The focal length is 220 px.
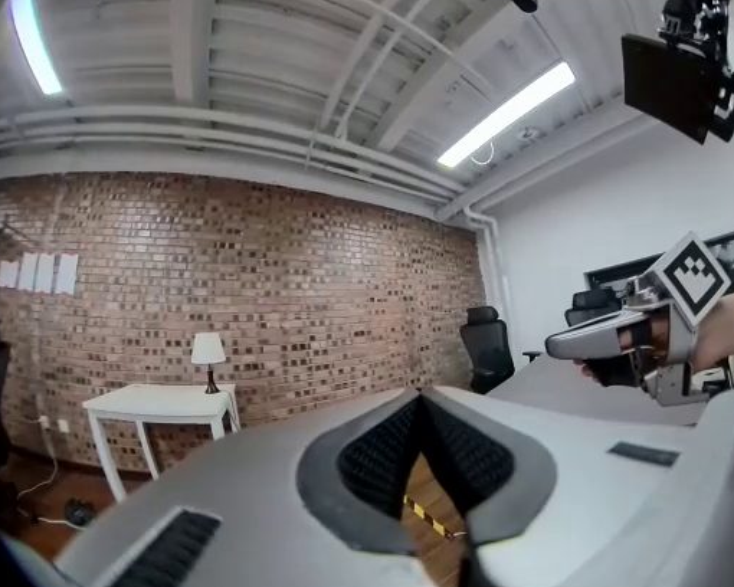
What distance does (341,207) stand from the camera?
2015 millimetres

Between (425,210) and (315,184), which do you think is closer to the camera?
(315,184)

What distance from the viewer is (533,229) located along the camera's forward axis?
204.2 centimetres

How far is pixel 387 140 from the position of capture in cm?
158.6

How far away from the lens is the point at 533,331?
2.102 metres

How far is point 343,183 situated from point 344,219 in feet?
1.338

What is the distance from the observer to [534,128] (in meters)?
1.058

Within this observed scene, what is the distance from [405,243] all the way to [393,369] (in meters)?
1.296

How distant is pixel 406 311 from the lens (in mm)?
2141

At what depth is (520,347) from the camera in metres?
2.241

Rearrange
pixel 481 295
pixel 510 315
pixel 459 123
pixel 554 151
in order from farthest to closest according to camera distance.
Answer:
pixel 481 295 > pixel 510 315 > pixel 459 123 > pixel 554 151

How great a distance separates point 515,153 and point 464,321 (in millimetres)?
2181

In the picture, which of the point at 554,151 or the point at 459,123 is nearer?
the point at 554,151

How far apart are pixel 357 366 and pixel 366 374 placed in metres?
0.112

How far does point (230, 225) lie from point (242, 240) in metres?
0.162

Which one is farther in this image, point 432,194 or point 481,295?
point 481,295

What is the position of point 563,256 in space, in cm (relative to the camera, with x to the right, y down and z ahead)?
(213.2, -38.8, 175.7)

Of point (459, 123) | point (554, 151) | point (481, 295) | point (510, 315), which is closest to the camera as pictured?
point (554, 151)

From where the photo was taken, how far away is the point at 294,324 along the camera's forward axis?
168.9 cm

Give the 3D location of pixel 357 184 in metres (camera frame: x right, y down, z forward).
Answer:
(-0.126, -1.128, 2.123)

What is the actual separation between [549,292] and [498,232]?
1.039 metres

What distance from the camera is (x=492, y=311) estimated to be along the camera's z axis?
5.939 feet

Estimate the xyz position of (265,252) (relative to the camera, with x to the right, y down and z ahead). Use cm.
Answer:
(-80.8, -31.3, 167.2)
